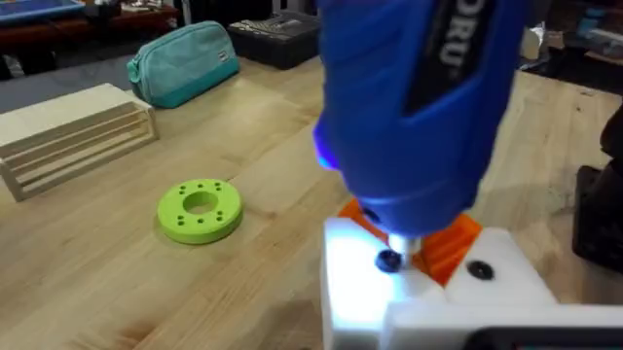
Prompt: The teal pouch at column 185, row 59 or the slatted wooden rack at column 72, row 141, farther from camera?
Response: the teal pouch

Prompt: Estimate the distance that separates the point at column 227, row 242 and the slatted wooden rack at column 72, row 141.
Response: 0.248 m

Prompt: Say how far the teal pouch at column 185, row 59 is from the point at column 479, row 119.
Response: 0.594 m

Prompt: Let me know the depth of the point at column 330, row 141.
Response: 0.116 m

